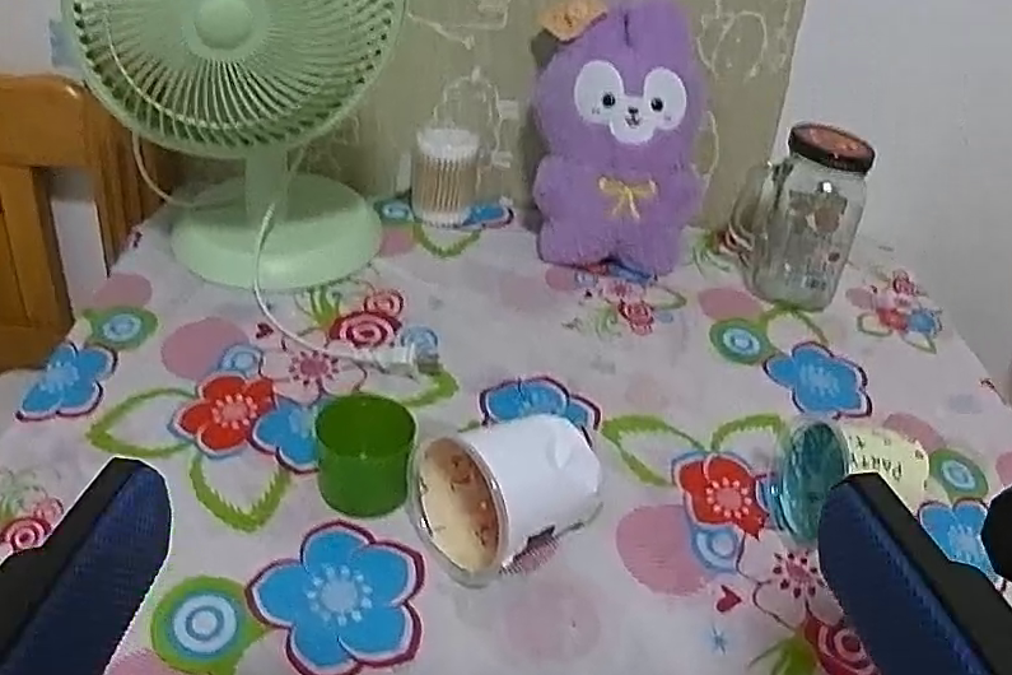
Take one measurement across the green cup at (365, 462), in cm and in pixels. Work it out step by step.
True span ≈ 6.6 cm
Edges: (365, 392), (365, 518)
Span in pixels = 518 − 392 = 126 px
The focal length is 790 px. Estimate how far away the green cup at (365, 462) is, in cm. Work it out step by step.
Depth = focal length × true span ÷ span in pixels = 790 × 6.6 ÷ 126 = 41.4 cm
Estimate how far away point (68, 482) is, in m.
0.370
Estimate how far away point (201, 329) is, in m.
0.503
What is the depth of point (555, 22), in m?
0.610
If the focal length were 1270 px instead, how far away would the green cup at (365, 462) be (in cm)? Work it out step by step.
Depth = focal length × true span ÷ span in pixels = 1270 × 6.6 ÷ 126 = 66.5 cm
